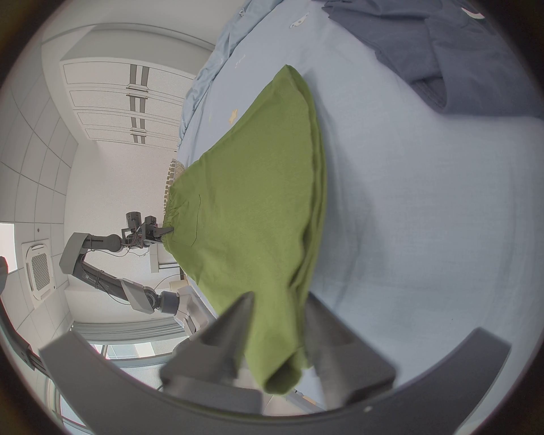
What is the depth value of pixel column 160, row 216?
2714 millimeters

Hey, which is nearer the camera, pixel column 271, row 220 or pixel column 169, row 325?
pixel column 271, row 220

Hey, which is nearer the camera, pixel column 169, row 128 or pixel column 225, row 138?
pixel column 225, row 138

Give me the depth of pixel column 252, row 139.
158 millimeters

